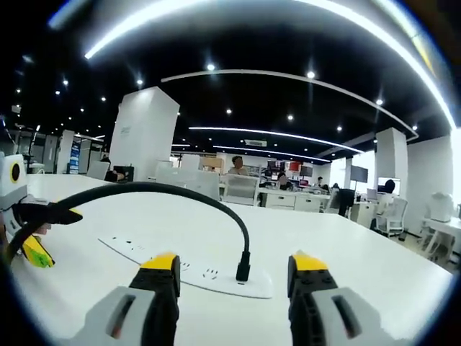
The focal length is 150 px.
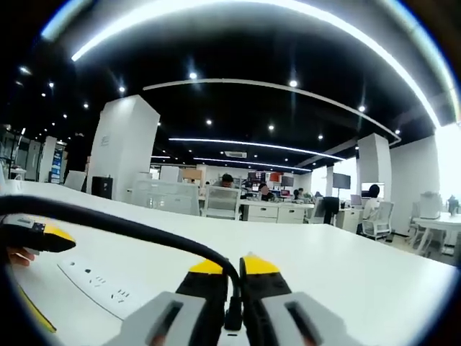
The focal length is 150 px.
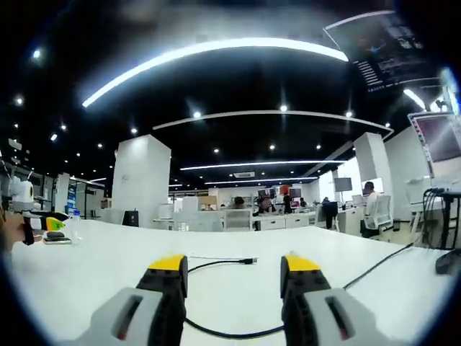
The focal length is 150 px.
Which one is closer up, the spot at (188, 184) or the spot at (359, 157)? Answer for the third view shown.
The spot at (359, 157)

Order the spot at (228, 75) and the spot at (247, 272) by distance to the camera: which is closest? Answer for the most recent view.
The spot at (247, 272)

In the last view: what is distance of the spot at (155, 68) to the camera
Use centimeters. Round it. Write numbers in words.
One hundred sixty-seven centimetres

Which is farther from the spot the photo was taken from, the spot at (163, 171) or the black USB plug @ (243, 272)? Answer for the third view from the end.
The spot at (163, 171)

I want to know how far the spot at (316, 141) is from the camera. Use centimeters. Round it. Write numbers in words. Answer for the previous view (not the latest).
Four hundred twenty-five centimetres

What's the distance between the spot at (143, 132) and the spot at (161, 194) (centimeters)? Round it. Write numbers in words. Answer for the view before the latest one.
Two hundred thirty-nine centimetres

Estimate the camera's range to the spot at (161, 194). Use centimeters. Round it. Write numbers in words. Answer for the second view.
Eighty-eight centimetres

